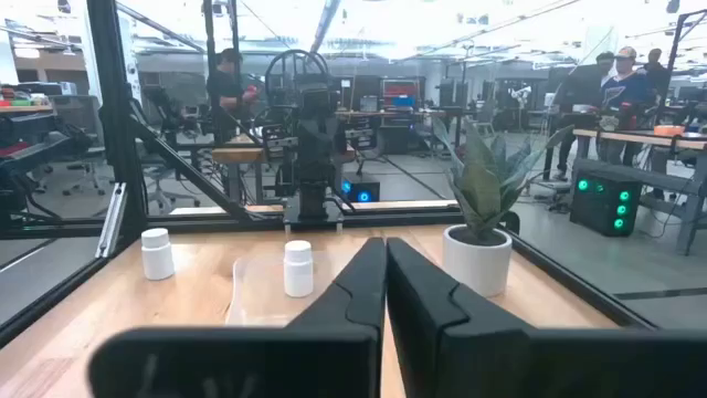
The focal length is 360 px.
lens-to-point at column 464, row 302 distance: 0.2 feet
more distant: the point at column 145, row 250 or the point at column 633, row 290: the point at column 633, row 290
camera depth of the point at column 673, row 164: 11.4 feet
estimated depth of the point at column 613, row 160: 11.7 feet
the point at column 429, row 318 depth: 0.2 feet
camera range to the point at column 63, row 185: 13.5 feet
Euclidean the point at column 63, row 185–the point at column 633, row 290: 18.4 feet
